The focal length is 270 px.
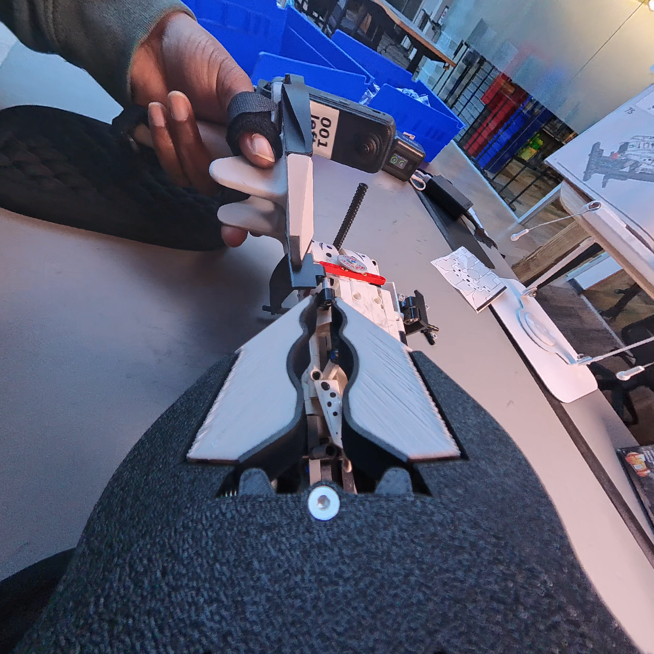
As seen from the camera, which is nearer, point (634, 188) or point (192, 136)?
point (192, 136)

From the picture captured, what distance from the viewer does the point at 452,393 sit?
80 mm

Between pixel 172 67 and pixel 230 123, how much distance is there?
6.8 centimetres

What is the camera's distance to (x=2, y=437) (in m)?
0.136

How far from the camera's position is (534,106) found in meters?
3.674

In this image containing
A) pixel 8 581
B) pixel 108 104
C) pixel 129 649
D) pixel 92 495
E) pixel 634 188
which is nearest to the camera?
pixel 129 649

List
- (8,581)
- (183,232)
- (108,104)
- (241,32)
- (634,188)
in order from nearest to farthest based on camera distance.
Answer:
1. (8,581)
2. (183,232)
3. (108,104)
4. (634,188)
5. (241,32)

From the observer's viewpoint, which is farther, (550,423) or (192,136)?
(550,423)

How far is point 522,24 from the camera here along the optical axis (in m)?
3.533

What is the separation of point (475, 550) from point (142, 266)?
256 millimetres

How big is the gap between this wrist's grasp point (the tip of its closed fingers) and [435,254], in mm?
364

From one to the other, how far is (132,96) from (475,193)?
13.323 ft

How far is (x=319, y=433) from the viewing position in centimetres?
13.9

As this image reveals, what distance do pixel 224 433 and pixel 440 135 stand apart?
31.57 inches

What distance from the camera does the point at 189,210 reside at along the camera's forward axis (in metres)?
0.242

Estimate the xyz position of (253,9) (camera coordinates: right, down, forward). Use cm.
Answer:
(-11.9, -51.3, 44.3)

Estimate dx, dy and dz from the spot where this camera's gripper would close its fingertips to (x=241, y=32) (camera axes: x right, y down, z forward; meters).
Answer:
(-0.141, -0.470, 0.299)

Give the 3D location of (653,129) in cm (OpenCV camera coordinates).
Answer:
(40.2, -24.3, 33.8)

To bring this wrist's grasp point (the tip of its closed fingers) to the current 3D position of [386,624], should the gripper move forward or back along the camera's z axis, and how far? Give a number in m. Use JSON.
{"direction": "back", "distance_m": 0.114}

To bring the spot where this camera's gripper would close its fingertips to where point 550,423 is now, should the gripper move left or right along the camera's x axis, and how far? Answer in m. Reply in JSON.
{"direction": "right", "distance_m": 0.281}

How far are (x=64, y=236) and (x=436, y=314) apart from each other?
377mm

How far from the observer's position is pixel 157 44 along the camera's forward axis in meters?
0.178

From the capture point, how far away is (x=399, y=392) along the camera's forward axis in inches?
3.16

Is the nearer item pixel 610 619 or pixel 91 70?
pixel 610 619

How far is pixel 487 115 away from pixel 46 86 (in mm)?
5582

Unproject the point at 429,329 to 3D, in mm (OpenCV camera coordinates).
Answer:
(124, 3, 331)

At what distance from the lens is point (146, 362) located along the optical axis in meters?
0.182
